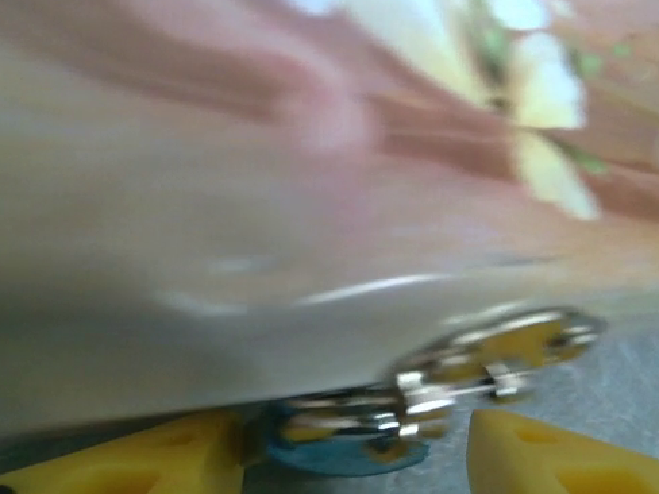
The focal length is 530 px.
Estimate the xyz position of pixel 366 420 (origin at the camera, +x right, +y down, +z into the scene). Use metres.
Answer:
(0.005, 0.024, 0.072)

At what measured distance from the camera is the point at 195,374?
5.7 centimetres

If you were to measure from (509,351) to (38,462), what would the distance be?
0.081 meters

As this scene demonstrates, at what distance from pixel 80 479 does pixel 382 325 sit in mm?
47

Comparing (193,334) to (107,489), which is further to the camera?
(107,489)

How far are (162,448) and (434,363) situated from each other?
0.042 metres

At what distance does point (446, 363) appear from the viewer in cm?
6.1

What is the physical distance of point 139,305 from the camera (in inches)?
1.81

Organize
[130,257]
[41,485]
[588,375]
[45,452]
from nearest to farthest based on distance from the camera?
[130,257] < [41,485] < [45,452] < [588,375]

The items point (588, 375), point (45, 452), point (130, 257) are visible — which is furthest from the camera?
point (588, 375)

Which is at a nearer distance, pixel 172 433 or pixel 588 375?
pixel 172 433

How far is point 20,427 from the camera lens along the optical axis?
6.5 centimetres

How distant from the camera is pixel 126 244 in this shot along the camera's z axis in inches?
1.73

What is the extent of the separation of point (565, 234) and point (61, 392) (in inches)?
2.18

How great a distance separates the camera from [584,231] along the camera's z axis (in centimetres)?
5.3

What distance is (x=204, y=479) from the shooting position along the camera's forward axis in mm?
72

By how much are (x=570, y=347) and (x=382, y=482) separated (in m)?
0.070

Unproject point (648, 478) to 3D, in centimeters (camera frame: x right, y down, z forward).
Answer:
(4.0, 2.9, 6.5)

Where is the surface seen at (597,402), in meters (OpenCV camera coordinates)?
(0.081, 0.047, 0.158)

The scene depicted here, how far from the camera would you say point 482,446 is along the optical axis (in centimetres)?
8.4

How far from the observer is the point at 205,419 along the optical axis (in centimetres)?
8.6

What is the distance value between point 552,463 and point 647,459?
1.4 centimetres

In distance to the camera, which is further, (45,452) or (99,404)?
(45,452)
